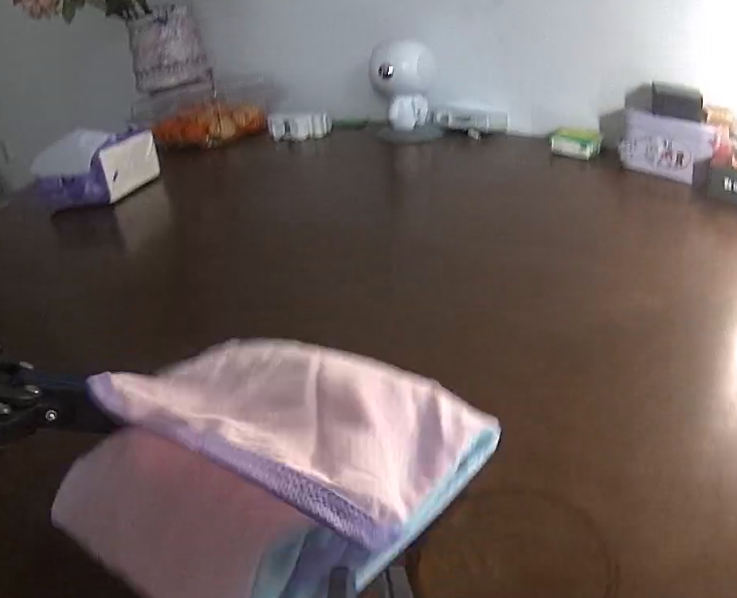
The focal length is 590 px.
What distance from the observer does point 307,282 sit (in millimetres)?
410

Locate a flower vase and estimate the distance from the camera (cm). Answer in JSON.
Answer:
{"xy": [167, 48], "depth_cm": 95.0}

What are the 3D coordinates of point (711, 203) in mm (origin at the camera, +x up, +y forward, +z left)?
(110, 501, -325)

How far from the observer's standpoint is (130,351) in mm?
361

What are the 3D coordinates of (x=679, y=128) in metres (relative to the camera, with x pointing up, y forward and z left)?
(0.196, 0.544, -0.317)

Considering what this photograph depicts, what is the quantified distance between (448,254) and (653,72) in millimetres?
403

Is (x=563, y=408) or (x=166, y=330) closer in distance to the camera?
(x=563, y=408)

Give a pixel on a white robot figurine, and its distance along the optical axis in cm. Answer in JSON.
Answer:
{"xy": [402, 80], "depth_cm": 70.2}

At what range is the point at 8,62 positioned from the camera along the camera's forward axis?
1.61 meters

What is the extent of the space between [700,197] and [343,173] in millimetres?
367

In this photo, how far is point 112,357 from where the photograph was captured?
0.36 m

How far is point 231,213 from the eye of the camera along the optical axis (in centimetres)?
57.0

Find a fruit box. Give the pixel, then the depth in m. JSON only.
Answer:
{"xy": [207, 120], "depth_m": 0.875}

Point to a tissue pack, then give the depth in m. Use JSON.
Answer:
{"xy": [99, 168], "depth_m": 0.653}

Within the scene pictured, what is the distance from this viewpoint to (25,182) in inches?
74.49

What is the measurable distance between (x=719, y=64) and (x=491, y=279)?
43.2cm

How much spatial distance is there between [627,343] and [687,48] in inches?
18.04

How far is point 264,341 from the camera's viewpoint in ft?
1.15

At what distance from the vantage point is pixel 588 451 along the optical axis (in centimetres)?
24.1

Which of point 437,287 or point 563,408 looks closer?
point 563,408

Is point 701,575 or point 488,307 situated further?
point 488,307
